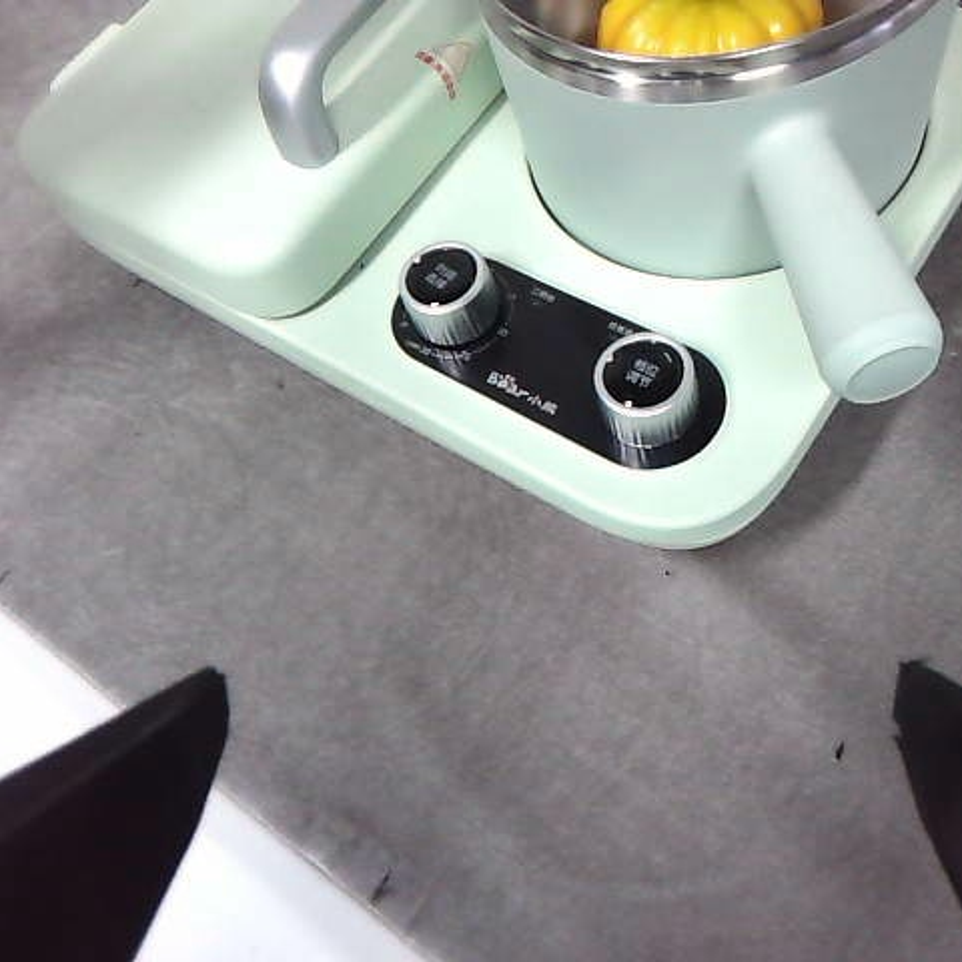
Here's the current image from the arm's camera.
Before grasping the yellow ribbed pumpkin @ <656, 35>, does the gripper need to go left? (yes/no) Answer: No.
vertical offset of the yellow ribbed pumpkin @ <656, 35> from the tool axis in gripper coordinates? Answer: Up 10.2cm.
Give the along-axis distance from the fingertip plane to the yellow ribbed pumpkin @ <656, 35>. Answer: Approximately 24.7cm.
